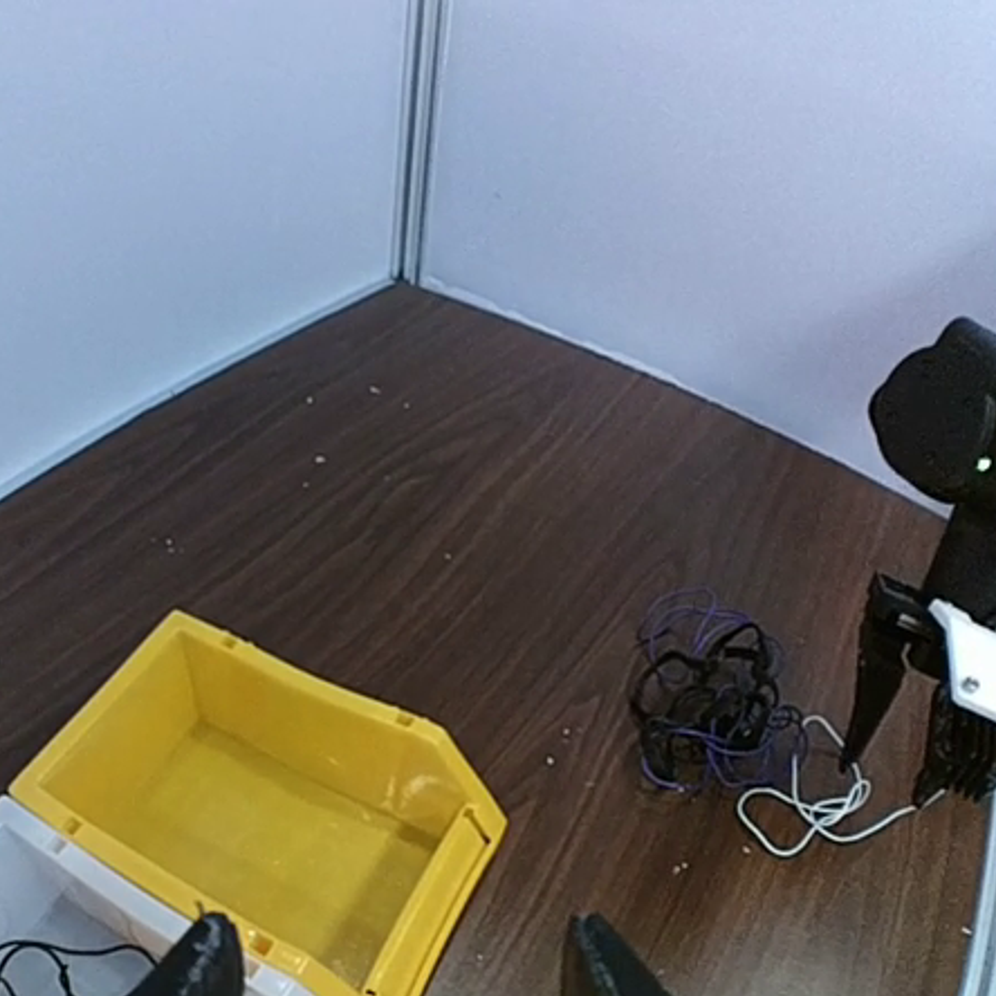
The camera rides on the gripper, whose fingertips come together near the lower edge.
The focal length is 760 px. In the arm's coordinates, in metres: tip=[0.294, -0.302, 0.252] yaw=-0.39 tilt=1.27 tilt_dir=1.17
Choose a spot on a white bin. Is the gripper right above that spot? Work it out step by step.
White bin: pixel (12, 880)
Spot straight below the gripper: below the picture
Offset right in the picture ≈ -0.157 m
Offset up in the picture ≈ 0.078 m
Picture right, in the arm's axes = (cos(yaw), sin(yaw)) = (cos(-0.39), sin(-0.39)) = (0.925, -0.380)
Picture up, in the arm's axes = (-sin(yaw), cos(yaw)) = (0.380, 0.925)
Move = offset right · picture right + offset up · picture up = -0.157 · (0.925, -0.380) + 0.078 · (0.380, 0.925) = (-0.116, 0.132) m
Goal = tip + move = (0.294, -0.302) + (-0.116, 0.132) = (0.178, -0.170) m
Distance to move = √((-0.116)² + 0.132²) = 0.176 m
Lined up (within 0.02 m)? 0.176 ≥ 0.02, so no
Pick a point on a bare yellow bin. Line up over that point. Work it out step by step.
Bare yellow bin: pixel (252, 790)
Spot straight below the gripper: below the picture
Offset right in the picture ≈ -0.066 m
Offset up in the picture ≈ 0.160 m
Picture right, in the arm's axes = (cos(yaw), sin(yaw)) = (cos(-0.39), sin(-0.39)) = (0.925, -0.380)
Picture up, in the arm's axes = (-sin(yaw), cos(yaw)) = (0.380, 0.925)
Move = offset right · picture right + offset up · picture up = -0.066 · (0.925, -0.380) + 0.160 · (0.380, 0.925) = (0.000, 0.173) m
Goal = tip + move = (0.294, -0.302) + (0.000, 0.173) = (0.294, -0.129) m
Distance to move = √(0.000² + 0.173²) = 0.173 m
Lined up already (within 0.02 m)? 0.173 ≥ 0.02, so no
